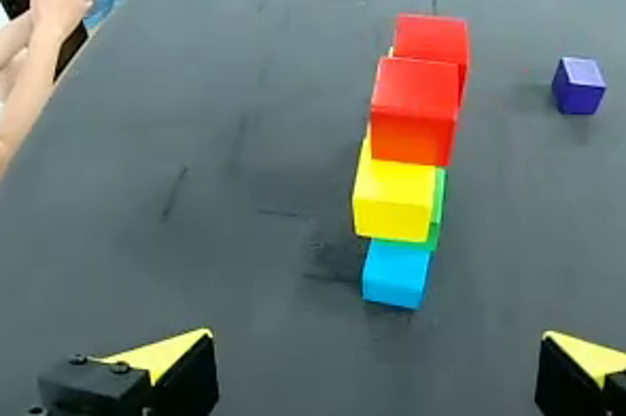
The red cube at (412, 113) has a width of 31 mm.
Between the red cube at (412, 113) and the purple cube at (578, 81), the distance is 192 mm.
